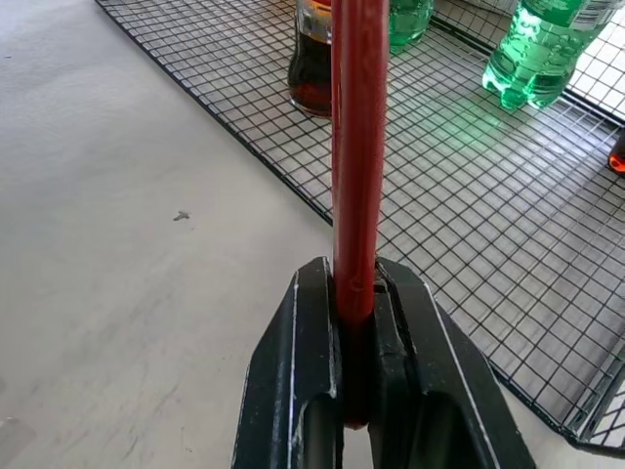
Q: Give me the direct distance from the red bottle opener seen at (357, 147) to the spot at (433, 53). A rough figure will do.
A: About 0.32 metres
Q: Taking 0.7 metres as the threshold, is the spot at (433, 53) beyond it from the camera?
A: No
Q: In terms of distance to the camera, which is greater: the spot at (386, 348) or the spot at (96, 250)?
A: The spot at (96, 250)
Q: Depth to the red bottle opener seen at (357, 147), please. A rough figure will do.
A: About 0.06 metres
